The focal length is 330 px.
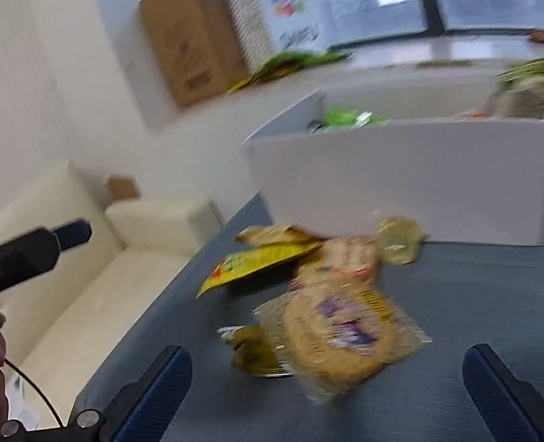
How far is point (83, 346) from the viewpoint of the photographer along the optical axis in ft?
2.639

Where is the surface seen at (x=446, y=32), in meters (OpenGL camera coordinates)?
(0.501, 0.603, -0.781)

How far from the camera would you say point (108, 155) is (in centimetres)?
115.1

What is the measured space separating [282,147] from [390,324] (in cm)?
18.5

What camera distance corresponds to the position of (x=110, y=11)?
2.417ft

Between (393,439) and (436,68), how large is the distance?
48.7 cm

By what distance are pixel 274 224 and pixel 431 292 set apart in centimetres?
22.3

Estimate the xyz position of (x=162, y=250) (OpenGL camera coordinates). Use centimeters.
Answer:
(-38.1, -9.4, -109.4)

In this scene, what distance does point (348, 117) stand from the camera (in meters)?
0.372

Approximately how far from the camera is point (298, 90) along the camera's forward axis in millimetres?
579

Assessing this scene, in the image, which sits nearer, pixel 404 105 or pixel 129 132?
pixel 404 105

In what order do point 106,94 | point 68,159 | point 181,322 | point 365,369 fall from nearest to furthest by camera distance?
point 365,369, point 181,322, point 106,94, point 68,159

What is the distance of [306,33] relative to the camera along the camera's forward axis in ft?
3.005

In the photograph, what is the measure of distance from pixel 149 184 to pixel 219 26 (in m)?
0.579

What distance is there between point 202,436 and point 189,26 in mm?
919

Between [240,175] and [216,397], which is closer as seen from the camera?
[216,397]

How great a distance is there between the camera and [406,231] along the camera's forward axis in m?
0.273

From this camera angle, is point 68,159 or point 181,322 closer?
point 181,322

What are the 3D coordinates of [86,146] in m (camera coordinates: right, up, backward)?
(-0.807, 0.335, -1.224)

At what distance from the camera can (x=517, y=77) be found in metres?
0.166

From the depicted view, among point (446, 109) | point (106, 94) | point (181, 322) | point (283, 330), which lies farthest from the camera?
point (106, 94)

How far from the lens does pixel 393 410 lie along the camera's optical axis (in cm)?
16.9

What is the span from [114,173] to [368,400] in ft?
4.234
